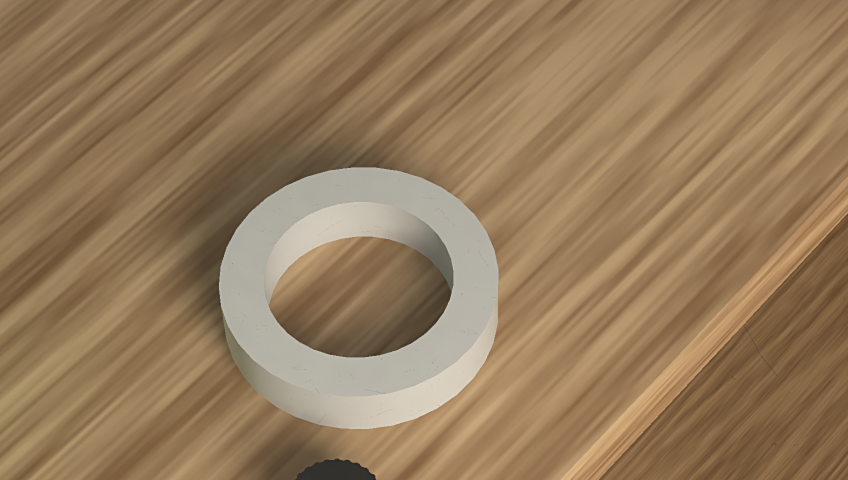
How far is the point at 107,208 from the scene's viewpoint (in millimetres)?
977

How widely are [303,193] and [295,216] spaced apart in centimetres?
1.2

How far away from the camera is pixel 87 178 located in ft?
3.237

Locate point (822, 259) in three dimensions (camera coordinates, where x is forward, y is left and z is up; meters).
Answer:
(1.735, -0.299, -0.015)

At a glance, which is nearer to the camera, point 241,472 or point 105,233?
point 241,472

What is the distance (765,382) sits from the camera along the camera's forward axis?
1672mm

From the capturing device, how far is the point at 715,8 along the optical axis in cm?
103.6

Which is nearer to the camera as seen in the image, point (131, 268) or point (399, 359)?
point (399, 359)

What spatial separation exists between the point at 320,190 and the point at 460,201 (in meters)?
0.058

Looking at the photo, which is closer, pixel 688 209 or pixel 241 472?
pixel 241 472

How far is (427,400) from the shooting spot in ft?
2.976

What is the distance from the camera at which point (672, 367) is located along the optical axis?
92.6cm

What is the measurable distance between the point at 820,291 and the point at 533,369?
831 millimetres

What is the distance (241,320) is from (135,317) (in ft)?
0.181

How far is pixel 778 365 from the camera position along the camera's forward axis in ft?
5.513

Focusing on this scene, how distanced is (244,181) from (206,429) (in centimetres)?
12.3

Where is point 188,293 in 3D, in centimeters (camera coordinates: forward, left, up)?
(95.1, 9.7, -2.2)

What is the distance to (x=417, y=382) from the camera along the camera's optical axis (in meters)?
0.894

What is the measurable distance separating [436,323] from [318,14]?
0.193 m

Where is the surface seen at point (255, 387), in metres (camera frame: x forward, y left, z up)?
(0.920, 0.067, -0.059)

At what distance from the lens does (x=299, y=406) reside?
907 millimetres
